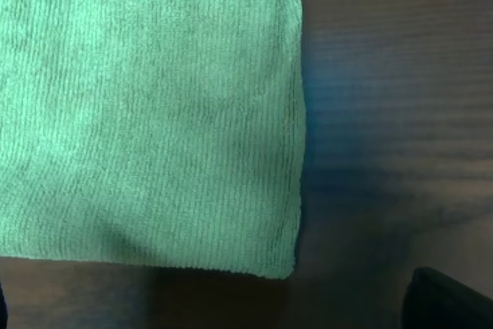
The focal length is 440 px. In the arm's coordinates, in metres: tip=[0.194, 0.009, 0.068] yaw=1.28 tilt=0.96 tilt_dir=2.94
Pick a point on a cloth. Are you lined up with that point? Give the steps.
Cloth: at (104, 133)
Where the gripper would land, going straight down: (218, 326)
Error right in the image ≈ -0.037 m
Error up in the image ≈ 0.061 m
Image right, in the arm's axes = (cos(yaw), sin(yaw)) = (cos(1.28), sin(1.28)) = (0.287, 0.958)
Image up, in the arm's axes = (-sin(yaw), cos(yaw)) = (-0.958, 0.287)
Move = error right × image right + error up × image up = -0.037 × (0.287, 0.958) + 0.061 × (-0.958, 0.287) = (-0.069, -0.018) m
Goal = tip + move = (0.194, 0.009) + (-0.069, -0.018) = (0.125, -0.009) m
Distance to move = √((-0.069)² + (-0.018)²) = 0.071 m
Lined up (within 0.02 m)? 0.071 ≥ 0.02, so no
